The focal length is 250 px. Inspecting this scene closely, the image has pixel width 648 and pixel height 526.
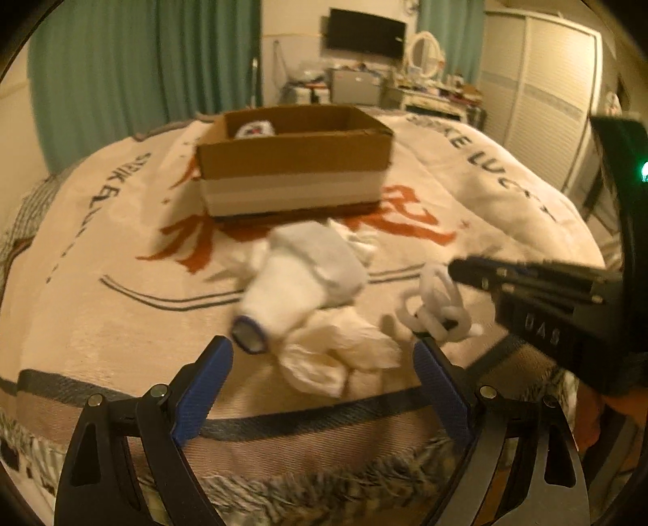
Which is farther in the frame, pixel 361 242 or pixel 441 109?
pixel 441 109

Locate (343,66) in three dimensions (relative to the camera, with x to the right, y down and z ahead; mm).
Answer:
(173, -1602, 1454)

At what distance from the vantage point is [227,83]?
5.193 ft

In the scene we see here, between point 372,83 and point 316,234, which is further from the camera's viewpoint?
point 372,83

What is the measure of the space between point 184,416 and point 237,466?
10.7 cm

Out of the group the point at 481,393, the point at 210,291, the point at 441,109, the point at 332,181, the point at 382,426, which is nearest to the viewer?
the point at 481,393

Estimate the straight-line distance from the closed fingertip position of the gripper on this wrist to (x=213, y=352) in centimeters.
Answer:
5.8

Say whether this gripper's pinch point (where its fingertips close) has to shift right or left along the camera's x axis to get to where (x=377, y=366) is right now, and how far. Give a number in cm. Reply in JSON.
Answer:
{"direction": "right", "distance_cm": 3.2}

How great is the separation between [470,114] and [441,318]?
2533 mm

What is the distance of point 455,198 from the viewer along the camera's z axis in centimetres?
34.3

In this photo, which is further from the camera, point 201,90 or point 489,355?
point 201,90

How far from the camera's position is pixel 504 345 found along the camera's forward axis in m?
0.16

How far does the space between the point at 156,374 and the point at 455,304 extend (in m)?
0.23

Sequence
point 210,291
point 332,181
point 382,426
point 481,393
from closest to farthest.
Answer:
point 481,393, point 382,426, point 210,291, point 332,181

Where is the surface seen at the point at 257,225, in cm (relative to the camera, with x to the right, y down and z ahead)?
(-7.4, -5.5, 28.2)

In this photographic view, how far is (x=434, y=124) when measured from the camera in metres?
0.45

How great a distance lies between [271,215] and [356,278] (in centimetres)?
13.7

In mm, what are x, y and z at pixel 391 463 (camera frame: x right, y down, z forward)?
(49, 135, 133)

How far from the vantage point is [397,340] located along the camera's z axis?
195 mm

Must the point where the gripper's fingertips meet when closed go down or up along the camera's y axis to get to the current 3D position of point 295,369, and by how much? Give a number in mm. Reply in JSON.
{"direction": "down", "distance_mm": 20}

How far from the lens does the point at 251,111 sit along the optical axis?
32.3 cm

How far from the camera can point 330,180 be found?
25.5 centimetres

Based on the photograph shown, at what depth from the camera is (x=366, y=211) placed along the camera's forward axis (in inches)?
11.88

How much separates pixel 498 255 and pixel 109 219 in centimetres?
51.4

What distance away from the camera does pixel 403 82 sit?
1.60 meters

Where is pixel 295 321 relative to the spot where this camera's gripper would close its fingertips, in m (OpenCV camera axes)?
(-0.015, -0.005, 0.021)

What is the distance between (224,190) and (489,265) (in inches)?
9.73
